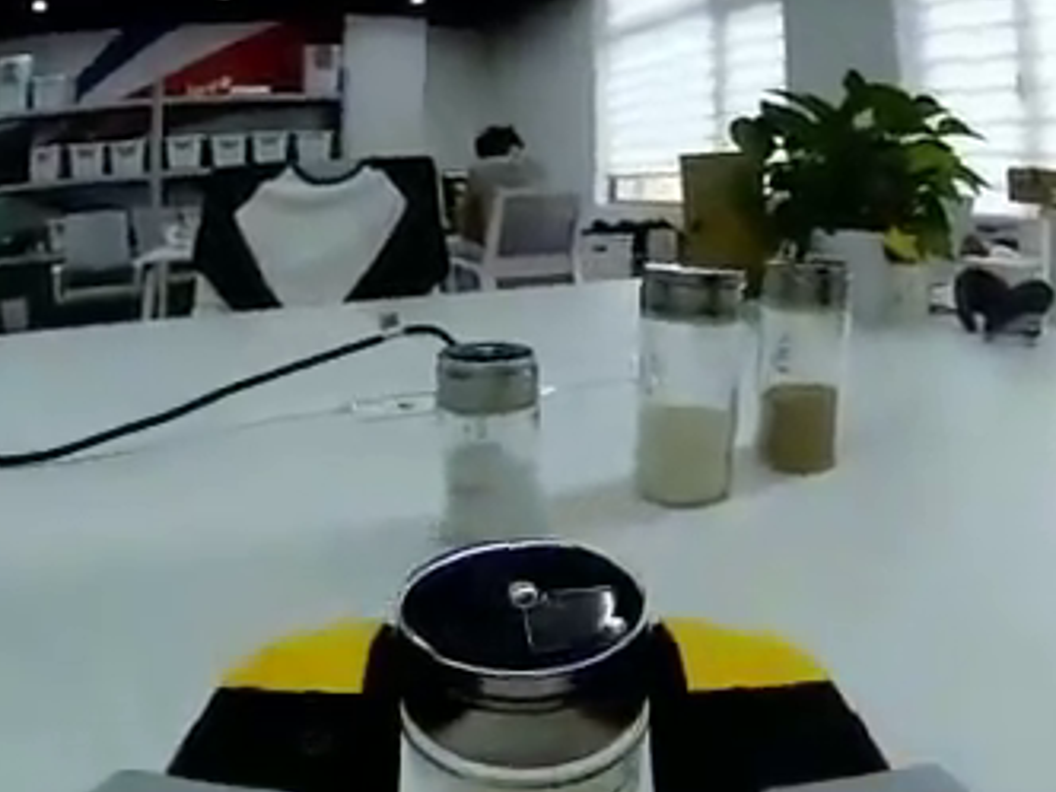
How wide do my fingers need to spread to hold the seasoning bottle @ <688, 335>? Roughly is fine. Spell it out.
two inches
checking depth order, the seasoning bottle @ <688, 335> or the potted plant nearer the camera?
the seasoning bottle
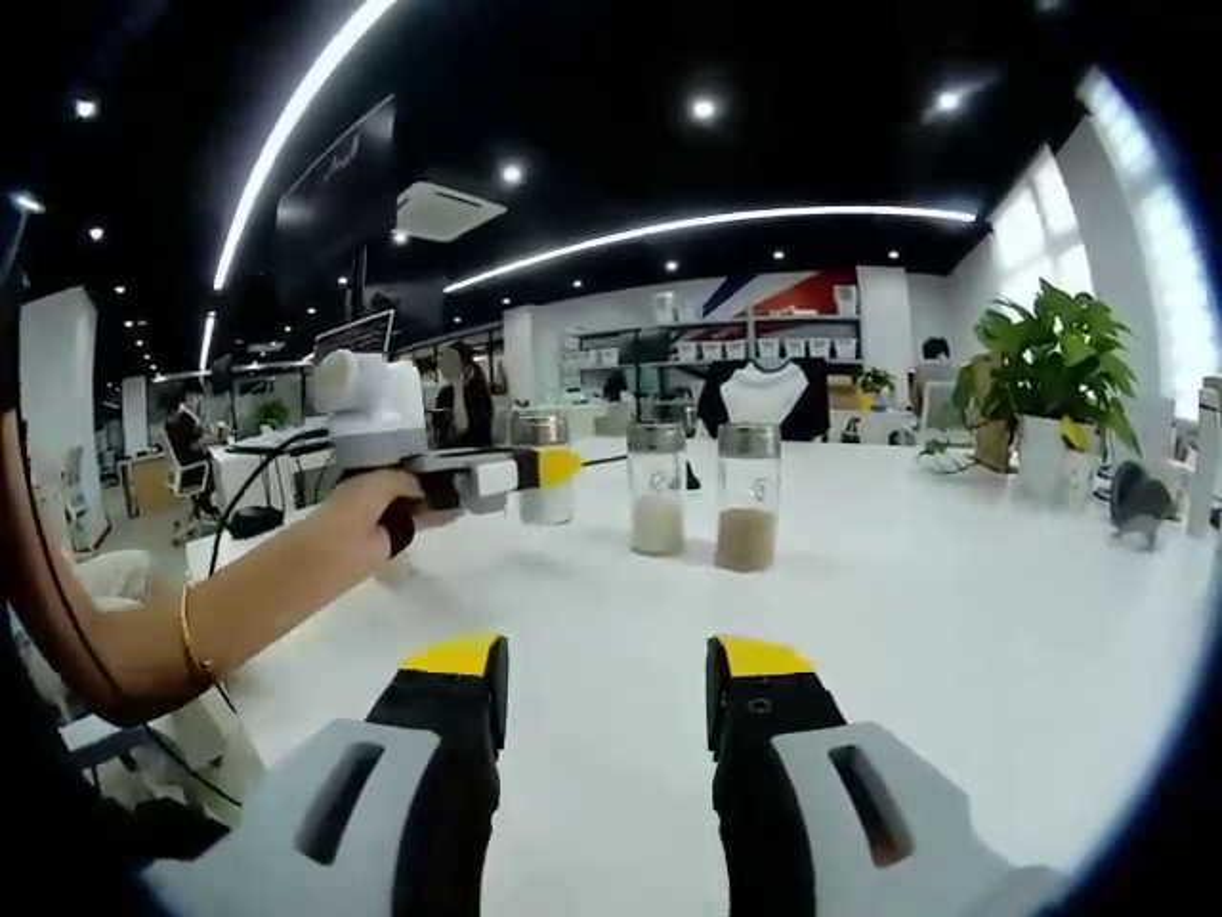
How wide do my fingers need to spread to hold the bottle @ <655, 444>? Roughly is fine. Spell it out.
two inches
checking depth order, the potted plant @ <875, 383> or the bottle @ <655, 444> nearer the camera?
the bottle
